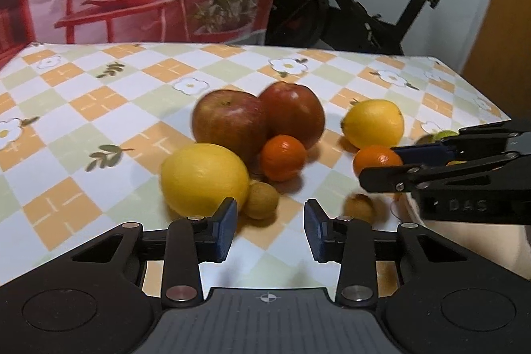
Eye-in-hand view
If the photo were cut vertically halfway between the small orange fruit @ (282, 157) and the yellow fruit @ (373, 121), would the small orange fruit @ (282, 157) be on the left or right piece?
left

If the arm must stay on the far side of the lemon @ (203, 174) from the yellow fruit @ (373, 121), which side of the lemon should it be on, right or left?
left

